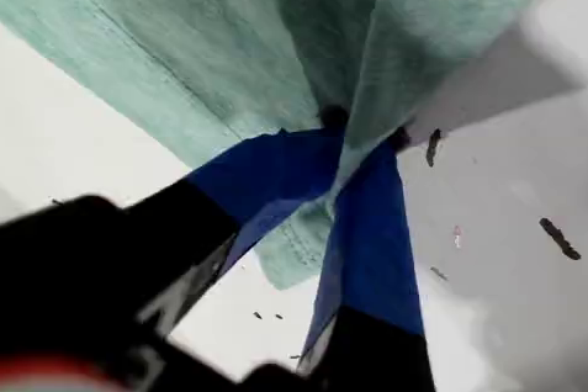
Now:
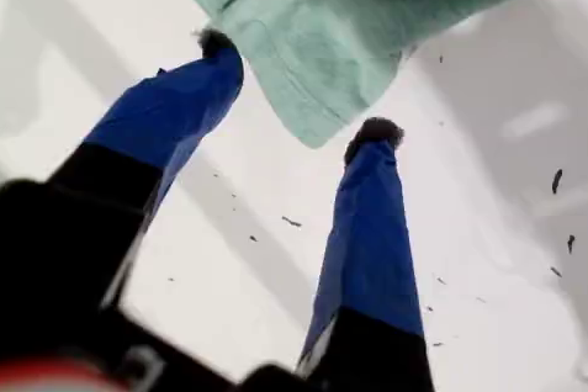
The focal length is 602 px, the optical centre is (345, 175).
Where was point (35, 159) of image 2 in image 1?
out of view
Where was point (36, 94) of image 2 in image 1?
out of view
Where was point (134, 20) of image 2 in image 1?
out of view
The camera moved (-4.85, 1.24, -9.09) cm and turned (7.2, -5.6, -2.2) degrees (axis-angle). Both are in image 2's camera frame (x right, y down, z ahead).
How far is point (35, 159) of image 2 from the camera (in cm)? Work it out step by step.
Match in image 1: out of view, so can't triangulate
Depth by eye ≈ 35.0 cm
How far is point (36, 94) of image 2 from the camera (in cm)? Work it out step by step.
Match in image 1: out of view, so can't triangulate
Depth by eye ≈ 31.8 cm
